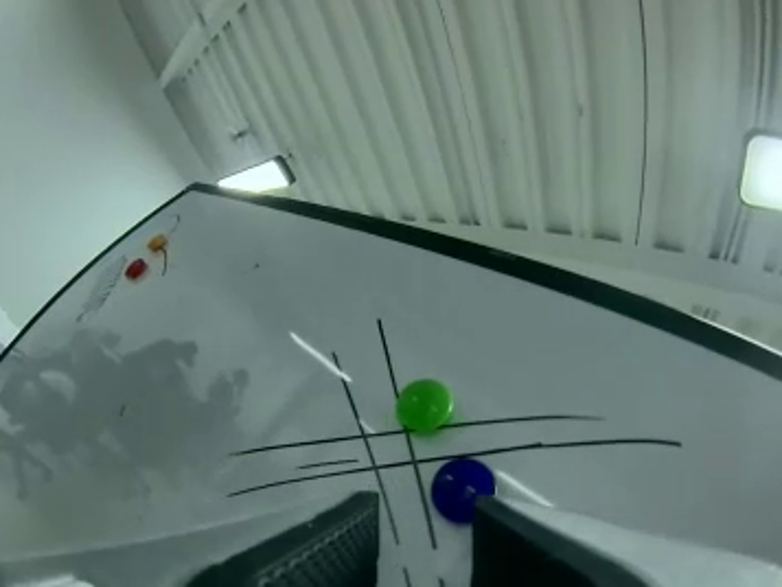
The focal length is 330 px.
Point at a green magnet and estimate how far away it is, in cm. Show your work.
Pixel: (426, 406)
Edges: (395, 407), (452, 407)
Apparent size = 452 - 395 = 57 px
True size ≈ 2.9 cm
Depth = focal length * true size / apparent size = 330 * 2.9 / 57 = 16.8 cm
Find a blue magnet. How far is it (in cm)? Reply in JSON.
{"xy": [463, 485], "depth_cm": 14.0}
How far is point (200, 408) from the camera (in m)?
0.20
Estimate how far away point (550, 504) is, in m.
0.13
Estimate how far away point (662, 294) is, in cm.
120.9
